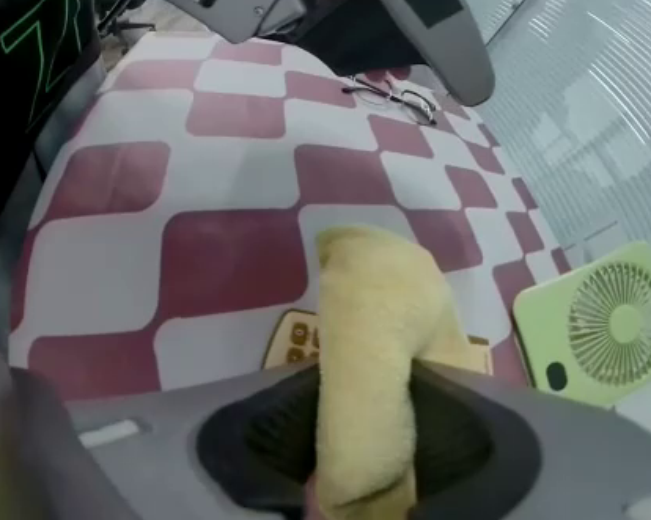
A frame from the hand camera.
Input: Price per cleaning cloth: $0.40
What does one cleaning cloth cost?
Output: $0.40 per cloth
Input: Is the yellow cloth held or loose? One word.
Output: Held
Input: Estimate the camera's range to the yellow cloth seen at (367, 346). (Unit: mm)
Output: 96
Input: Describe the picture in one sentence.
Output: A gripper holds a yellow cloth over a red and white checkered table, with a keyboard behind the cloth, a pair of glasses at the far end and a green fan on the right.
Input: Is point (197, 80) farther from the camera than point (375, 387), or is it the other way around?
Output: point (197, 80)
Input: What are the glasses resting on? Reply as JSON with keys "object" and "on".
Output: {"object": "glasses", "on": "checkered tabletop"}
